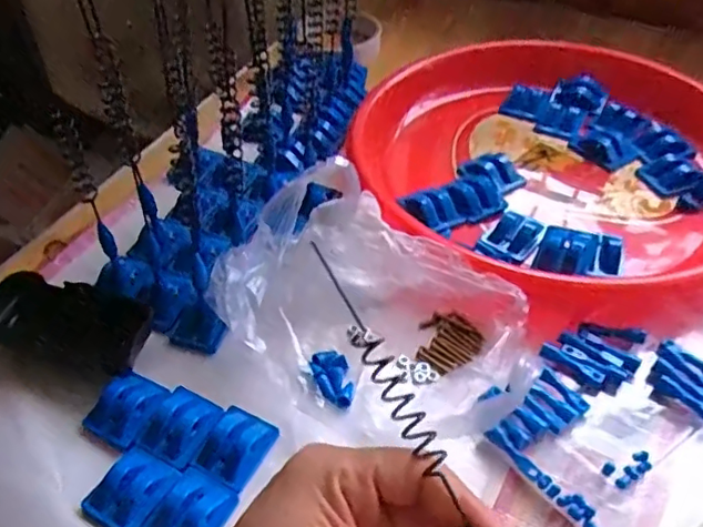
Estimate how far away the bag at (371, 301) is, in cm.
38.4
